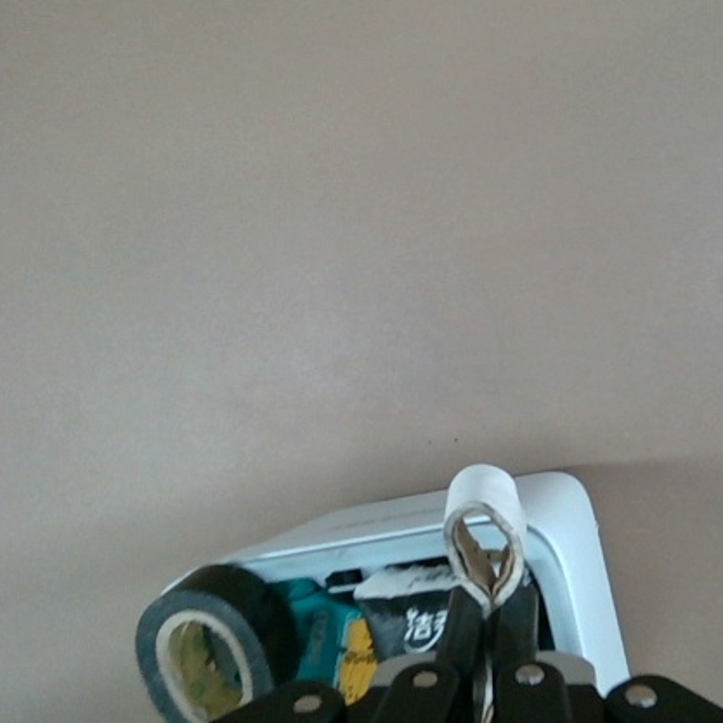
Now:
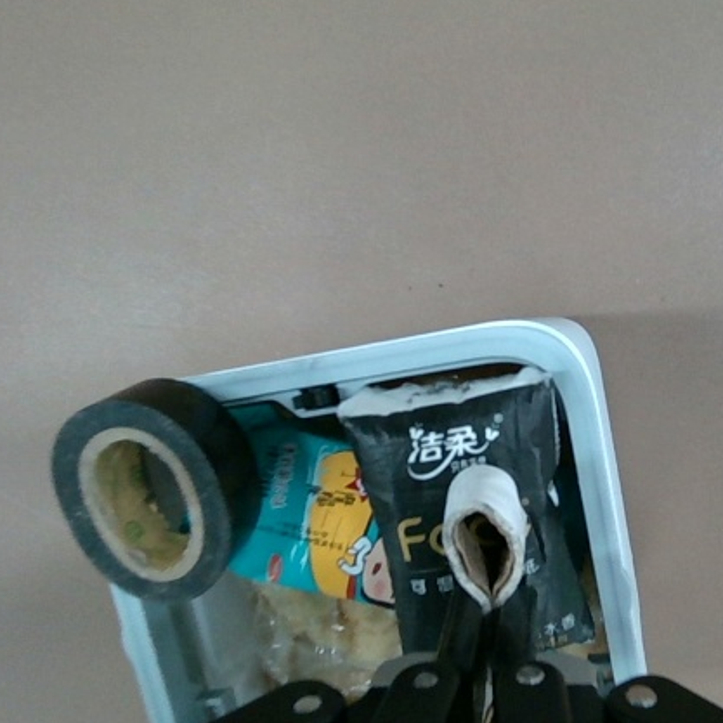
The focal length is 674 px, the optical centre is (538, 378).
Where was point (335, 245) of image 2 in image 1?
[366, 406]
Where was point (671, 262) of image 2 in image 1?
[655, 417]
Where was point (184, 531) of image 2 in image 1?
[237, 687]
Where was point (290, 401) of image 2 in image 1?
[323, 580]
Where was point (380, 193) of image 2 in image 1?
[403, 362]
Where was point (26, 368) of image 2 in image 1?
[107, 512]
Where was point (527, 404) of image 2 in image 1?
hidden
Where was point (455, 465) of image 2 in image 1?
hidden
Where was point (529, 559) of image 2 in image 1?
hidden
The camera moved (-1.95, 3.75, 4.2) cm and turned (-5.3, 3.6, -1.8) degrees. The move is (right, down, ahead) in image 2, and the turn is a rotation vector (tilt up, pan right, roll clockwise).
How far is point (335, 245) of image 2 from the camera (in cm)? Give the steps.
In image 1: (366, 406)
Lens distortion: small
With the camera's turn undone = (366, 406) rotated by (5.3, -3.6, 1.8) degrees = (320, 337)
Shift in y = 337 - 245 = 92 px
Pixels from centre = 337 - 378 = -41 px
Depth = (focal length × move down - pixels from centre × move ahead) / shift = (674 × 3.75 - (-41) × 4.2) / 92 = (2527.5 - (-172.2)) / 92 = 2699.7 / 92 = 29.3 cm
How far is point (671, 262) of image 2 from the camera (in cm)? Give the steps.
In image 1: (655, 417)
Lens distortion: small
With the camera's turn undone = (655, 417) rotated by (5.3, -3.6, 1.8) degrees = (611, 357)
Shift in y = 357 - 262 = 95 px
Pixels from centre = 357 - 378 = -21 px
Depth = (focal length × move down - pixels from centre × move ahead) / shift = (674 × 3.75 - (-21) × 4.2) / 95 = (2527.5 - (-88.2)) / 95 = 2615.7 / 95 = 27.5 cm
